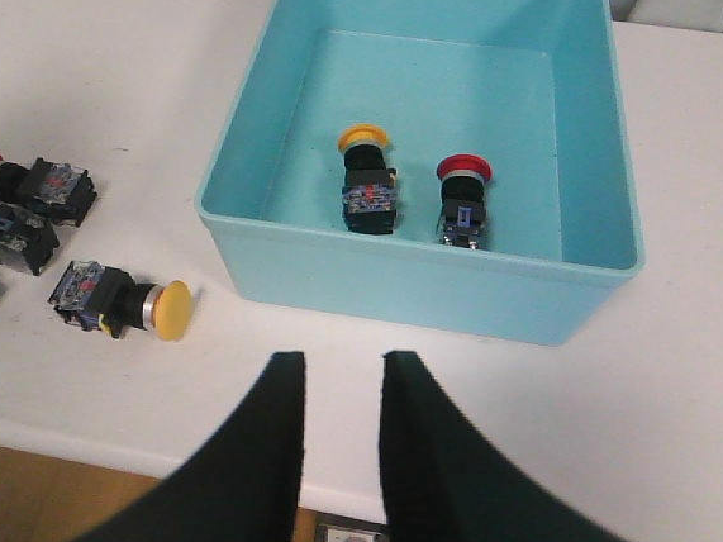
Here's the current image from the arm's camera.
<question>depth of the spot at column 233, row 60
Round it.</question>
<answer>The camera is 55 centimeters from the spot at column 233, row 60.</answer>
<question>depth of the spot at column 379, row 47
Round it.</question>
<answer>The camera is 56 centimeters from the spot at column 379, row 47.</answer>
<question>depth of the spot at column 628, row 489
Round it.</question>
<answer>The camera is 37 centimeters from the spot at column 628, row 489.</answer>
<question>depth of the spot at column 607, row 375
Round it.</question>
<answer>The camera is 40 centimeters from the spot at column 607, row 375.</answer>
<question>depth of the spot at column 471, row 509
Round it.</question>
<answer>The camera is 7 centimeters from the spot at column 471, row 509.</answer>
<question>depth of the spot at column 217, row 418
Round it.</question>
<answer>The camera is 38 centimeters from the spot at column 217, row 418.</answer>
